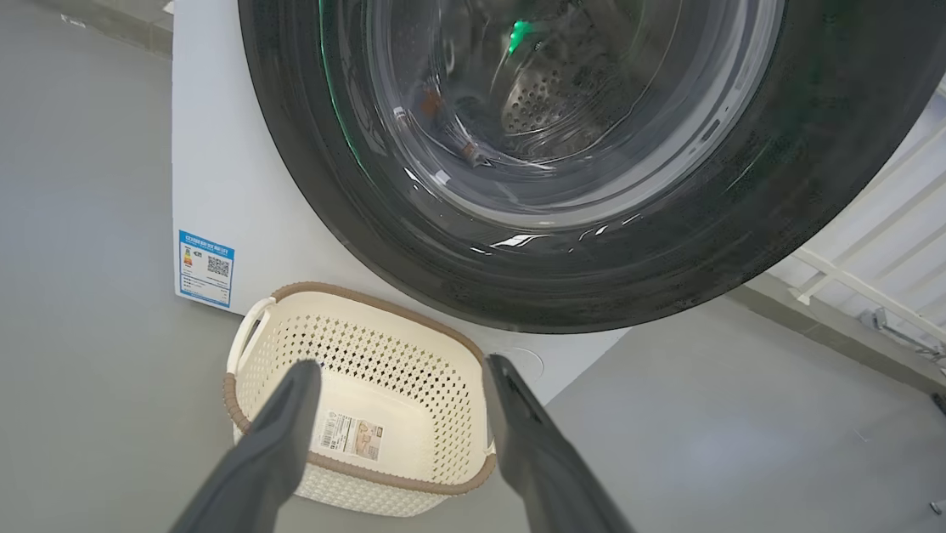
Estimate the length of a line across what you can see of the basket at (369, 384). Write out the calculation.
Physical span ≈ 23.5 cm
Edge pixels: (334, 505), (393, 304)
Span in the image = sqrt((393 - 334)^2 + (505 - 304)^2) = 209 px
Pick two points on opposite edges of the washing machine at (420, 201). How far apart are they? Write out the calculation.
Physical span ≈ 60.3 cm
Edge pixels: (172, 201), (850, 201)
Span in the image = 850 - 172 = 678 px
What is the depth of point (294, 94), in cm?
33.7
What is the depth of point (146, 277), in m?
0.57
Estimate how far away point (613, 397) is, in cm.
76.9
